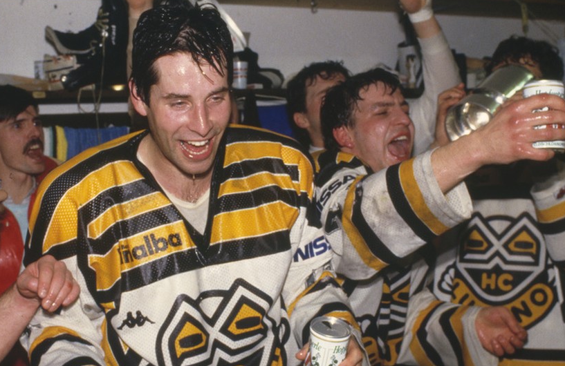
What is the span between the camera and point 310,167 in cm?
213

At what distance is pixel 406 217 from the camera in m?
1.87

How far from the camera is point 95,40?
3.96m

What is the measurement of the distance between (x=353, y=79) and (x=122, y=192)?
60.8 inches

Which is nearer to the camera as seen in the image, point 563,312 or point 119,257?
point 119,257

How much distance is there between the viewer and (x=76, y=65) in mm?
3977

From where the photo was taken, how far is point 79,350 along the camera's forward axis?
1746mm

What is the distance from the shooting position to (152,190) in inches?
74.5

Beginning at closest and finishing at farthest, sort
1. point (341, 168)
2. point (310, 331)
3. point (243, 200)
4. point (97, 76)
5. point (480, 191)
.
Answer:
point (310, 331), point (243, 200), point (341, 168), point (480, 191), point (97, 76)

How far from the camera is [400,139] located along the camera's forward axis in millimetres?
2922

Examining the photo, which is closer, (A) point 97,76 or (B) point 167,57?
(B) point 167,57

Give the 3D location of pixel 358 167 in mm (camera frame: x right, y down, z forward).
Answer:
(285, -57, 2465)

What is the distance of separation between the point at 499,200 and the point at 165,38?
1.69m

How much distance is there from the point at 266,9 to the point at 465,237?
9.14 feet

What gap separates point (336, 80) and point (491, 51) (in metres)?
2.88

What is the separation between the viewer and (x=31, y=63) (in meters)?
4.27

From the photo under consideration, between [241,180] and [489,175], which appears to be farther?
[489,175]

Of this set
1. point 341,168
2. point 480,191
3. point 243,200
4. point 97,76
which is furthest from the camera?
point 97,76

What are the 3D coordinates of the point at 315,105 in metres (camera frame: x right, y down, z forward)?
(0.18, -0.43, 3.65)

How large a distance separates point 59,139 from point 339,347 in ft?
9.47

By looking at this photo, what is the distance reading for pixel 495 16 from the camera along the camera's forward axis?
5.94m

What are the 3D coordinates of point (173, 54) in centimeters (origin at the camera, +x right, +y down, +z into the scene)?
(-32, -37, 187)

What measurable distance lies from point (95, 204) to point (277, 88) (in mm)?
2791
